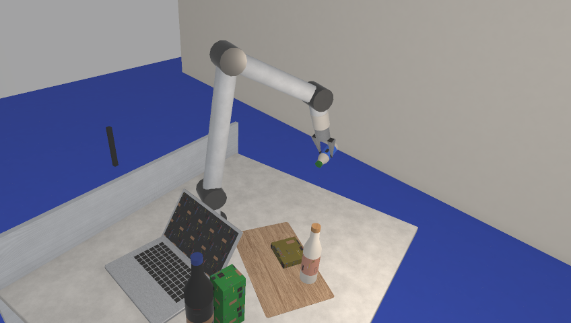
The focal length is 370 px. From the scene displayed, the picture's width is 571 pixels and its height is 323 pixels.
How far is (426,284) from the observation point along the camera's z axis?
2.39 meters

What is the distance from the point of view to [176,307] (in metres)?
1.11

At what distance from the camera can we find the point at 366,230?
1516 mm

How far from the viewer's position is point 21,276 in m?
1.17

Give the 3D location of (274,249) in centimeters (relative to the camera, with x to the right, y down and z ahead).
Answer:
(-4.1, 32.4, 134.8)

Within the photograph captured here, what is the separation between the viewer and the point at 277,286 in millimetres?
1225

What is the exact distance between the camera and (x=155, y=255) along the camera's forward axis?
1.29m

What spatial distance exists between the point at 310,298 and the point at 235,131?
1.00 m

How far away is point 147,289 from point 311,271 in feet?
1.73

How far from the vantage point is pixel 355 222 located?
1.55 m

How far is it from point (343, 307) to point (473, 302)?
1557mm

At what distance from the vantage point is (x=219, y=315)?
1.04m

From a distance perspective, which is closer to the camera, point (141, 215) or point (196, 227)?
point (196, 227)

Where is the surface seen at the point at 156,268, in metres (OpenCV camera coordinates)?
(-0.436, 0.361, 1.237)

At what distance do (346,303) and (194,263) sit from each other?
0.55m

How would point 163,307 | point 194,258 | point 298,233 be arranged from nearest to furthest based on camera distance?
point 194,258 → point 163,307 → point 298,233

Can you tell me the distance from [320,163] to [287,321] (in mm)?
662

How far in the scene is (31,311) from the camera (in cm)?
107.6

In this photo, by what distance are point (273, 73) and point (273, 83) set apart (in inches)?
1.27

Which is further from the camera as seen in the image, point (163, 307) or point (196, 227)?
point (196, 227)

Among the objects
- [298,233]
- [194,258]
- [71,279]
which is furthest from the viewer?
[298,233]

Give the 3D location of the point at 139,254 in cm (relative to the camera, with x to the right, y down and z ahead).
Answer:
(-51.5, 32.8, 128.4)
